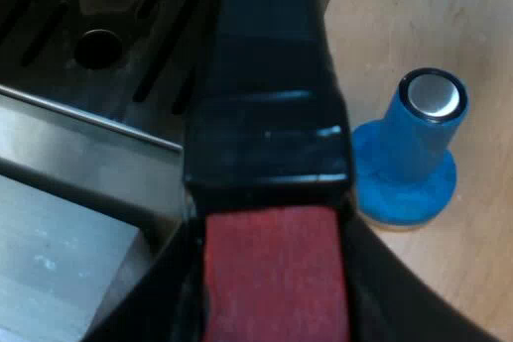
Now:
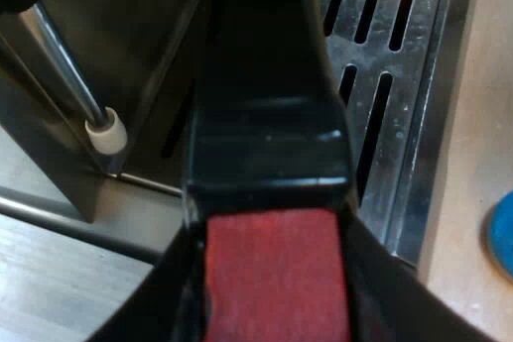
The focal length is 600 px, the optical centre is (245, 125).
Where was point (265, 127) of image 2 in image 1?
moved
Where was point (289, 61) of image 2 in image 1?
moved
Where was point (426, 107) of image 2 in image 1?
hidden
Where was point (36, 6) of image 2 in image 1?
out of view
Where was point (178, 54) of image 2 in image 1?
out of view
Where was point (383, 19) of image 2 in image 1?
out of view
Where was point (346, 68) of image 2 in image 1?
out of view
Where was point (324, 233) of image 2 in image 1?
on the gripper
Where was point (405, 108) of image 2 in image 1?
hidden
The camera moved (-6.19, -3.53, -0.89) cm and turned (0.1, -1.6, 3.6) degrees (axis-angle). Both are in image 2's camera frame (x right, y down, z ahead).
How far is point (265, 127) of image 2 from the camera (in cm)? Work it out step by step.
In image 1: it moved, so can't triangulate
Depth: about 9.1 cm
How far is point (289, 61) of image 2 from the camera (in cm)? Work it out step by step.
In image 1: it moved, so can't triangulate
Depth: about 10.2 cm
